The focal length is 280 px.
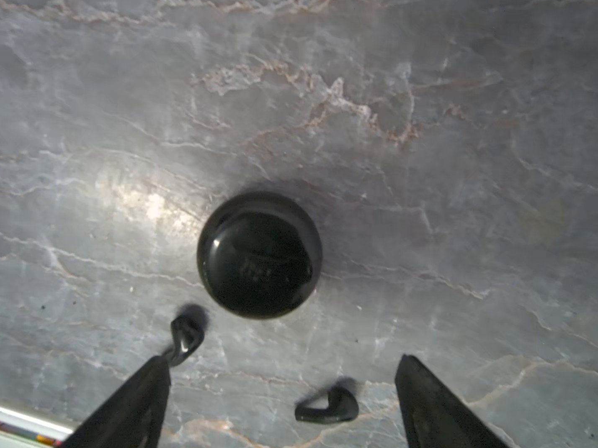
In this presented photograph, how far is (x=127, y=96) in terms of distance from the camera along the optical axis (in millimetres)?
101

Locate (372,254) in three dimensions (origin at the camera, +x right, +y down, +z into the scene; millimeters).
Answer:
(32, 12, 128)

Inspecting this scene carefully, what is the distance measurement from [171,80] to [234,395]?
143 mm

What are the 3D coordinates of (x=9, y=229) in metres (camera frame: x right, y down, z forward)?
(-0.125, 0.002, 0.113)

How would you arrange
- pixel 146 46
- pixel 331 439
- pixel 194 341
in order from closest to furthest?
1. pixel 146 46
2. pixel 194 341
3. pixel 331 439

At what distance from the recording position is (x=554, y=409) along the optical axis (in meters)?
0.17

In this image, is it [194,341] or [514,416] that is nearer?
[194,341]

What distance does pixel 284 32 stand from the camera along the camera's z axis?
0.10 meters

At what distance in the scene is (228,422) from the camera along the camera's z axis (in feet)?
0.50

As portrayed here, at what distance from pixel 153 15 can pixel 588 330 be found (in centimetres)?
23.2

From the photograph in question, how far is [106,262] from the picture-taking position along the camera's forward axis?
0.12 metres

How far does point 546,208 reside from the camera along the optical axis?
0.418 feet

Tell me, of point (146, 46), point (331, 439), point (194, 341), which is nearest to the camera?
point (146, 46)

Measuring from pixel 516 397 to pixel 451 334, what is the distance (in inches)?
2.18

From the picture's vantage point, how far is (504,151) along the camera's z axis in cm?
11.8

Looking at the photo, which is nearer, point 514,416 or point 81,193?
point 81,193

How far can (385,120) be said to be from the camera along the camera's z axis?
0.364 feet

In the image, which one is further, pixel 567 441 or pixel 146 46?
pixel 567 441

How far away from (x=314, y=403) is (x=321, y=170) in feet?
0.38

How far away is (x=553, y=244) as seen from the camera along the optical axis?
5.24 inches

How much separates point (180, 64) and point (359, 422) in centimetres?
18.3

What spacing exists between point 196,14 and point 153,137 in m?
0.04

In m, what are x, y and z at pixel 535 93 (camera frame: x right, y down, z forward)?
(0.090, -0.047, 0.112)
